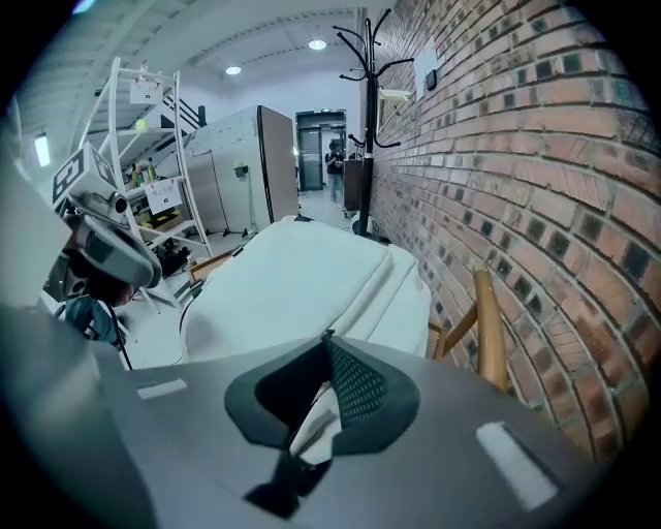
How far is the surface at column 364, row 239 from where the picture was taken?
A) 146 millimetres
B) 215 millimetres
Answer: B) 215 millimetres
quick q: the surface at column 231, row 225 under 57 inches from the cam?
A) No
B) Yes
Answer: A) No
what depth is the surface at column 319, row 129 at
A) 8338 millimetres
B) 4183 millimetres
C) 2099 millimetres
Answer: B) 4183 millimetres
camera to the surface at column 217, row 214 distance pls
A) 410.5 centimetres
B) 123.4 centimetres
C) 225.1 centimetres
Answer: C) 225.1 centimetres
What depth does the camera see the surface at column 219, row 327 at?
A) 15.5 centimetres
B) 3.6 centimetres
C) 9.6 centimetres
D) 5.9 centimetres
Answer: A) 15.5 centimetres
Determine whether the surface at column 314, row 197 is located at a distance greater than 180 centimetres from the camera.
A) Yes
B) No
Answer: A) Yes
